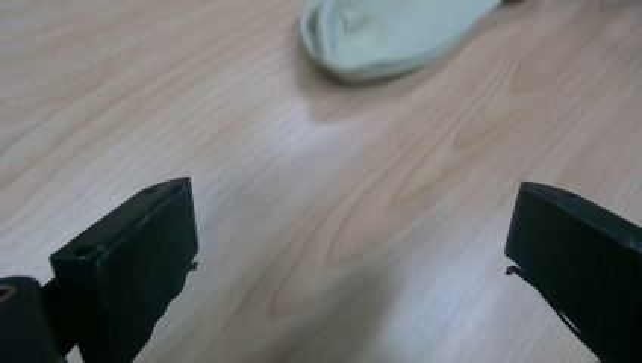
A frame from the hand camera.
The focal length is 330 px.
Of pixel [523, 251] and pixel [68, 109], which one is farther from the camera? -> Pixel [68, 109]
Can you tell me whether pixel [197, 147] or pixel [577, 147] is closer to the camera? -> Pixel [197, 147]
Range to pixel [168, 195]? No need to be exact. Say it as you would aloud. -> Seventy-seven millimetres
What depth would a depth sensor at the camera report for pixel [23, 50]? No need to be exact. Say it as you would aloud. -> One hundred fifty-five millimetres
